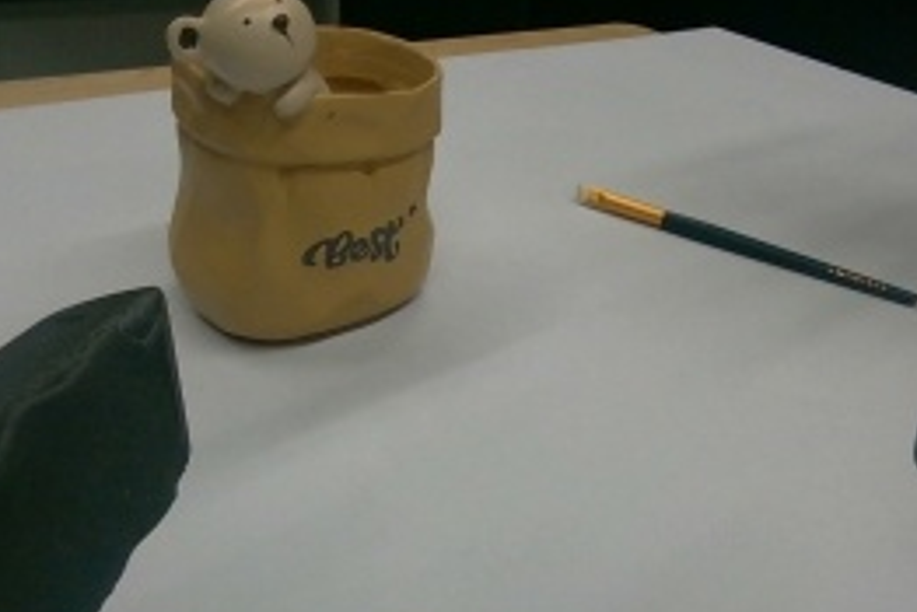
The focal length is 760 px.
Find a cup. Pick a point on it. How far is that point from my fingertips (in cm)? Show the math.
Where the fingertips would meet: at (530, 316), depth ≈ 10.8 cm
Cup: at (302, 194), depth ≈ 20.9 cm
Ahead = object depth - fingertip depth = 20.9 - 10.8 = 10.1 cm
Right of the fingertips ≈ -5.8 cm
Down from the fingertips ≈ -3.8 cm
Straight-line distance = sqrt(ahead^2 + right^2 + down^2) = sqrt(10.1^2 + (-5.8)^2 + (-3.8)^2) = 12.3 cm
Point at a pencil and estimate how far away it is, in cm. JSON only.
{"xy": [750, 243], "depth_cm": 32.6}
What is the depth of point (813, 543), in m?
0.20
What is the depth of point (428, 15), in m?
2.55
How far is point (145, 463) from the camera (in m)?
0.08
